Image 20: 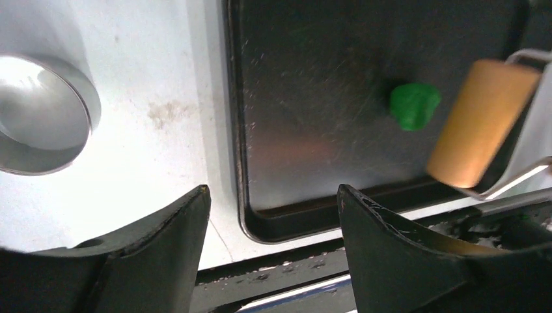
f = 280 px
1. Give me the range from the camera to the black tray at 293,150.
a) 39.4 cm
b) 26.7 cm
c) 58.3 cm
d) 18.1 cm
b)
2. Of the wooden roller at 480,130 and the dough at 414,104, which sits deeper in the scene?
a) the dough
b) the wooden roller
a)
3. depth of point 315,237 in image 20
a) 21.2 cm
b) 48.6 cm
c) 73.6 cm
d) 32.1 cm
d)
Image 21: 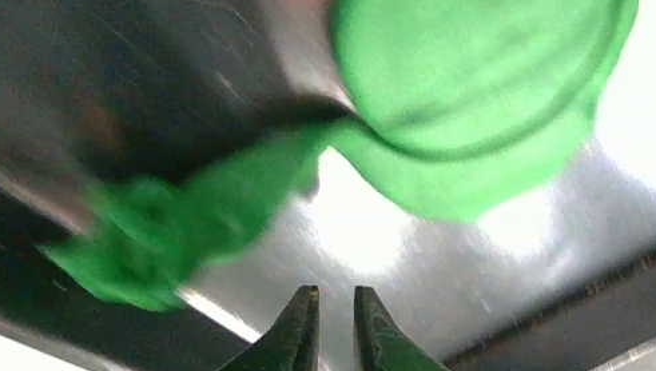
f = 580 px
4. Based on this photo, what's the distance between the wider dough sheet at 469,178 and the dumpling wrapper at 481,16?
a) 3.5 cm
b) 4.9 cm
b)
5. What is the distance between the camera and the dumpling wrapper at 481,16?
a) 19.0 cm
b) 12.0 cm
b)
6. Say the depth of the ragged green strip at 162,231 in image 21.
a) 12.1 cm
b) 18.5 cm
a)
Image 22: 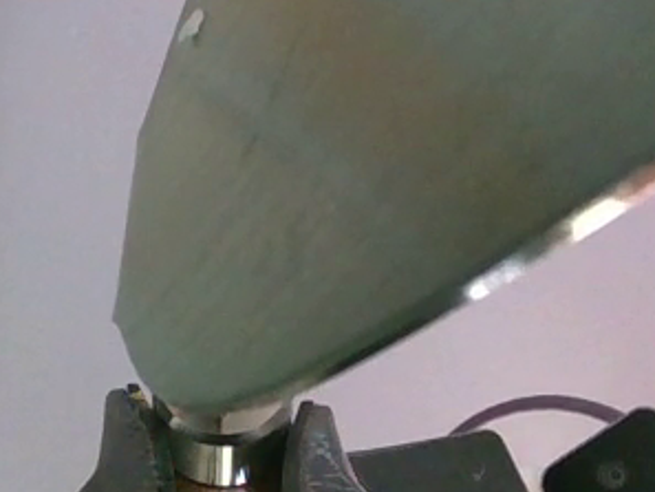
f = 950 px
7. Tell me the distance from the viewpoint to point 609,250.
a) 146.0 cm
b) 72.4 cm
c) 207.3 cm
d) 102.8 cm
b)
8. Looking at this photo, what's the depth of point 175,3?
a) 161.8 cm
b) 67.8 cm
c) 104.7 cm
b)
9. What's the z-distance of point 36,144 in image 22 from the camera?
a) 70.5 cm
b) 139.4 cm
a)
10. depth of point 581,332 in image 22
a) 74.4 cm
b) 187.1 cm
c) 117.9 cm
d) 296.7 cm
a)
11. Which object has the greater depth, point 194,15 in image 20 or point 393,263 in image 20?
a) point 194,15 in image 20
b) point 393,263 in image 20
a)
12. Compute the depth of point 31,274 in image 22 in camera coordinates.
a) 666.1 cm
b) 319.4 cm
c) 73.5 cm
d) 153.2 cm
c)
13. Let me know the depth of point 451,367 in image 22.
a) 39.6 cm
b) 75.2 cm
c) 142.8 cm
b)
